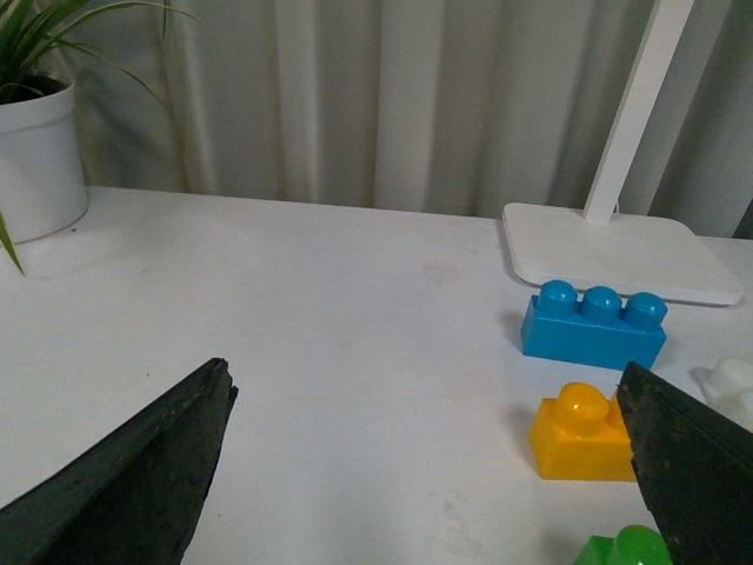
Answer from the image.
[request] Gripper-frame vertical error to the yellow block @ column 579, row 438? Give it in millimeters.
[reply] Shift 138 millimeters down.
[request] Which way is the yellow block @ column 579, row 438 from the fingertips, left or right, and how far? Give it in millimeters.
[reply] Approximately 105 millimeters right.
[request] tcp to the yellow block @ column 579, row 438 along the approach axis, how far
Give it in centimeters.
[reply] That'd be 10.7 centimeters.
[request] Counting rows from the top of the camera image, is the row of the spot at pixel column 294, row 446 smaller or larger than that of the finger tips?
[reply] The row number is larger for the spot at pixel column 294, row 446.
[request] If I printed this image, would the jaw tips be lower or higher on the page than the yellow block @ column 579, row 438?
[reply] In the image, the jaw tips appear higher than the yellow block @ column 579, row 438.
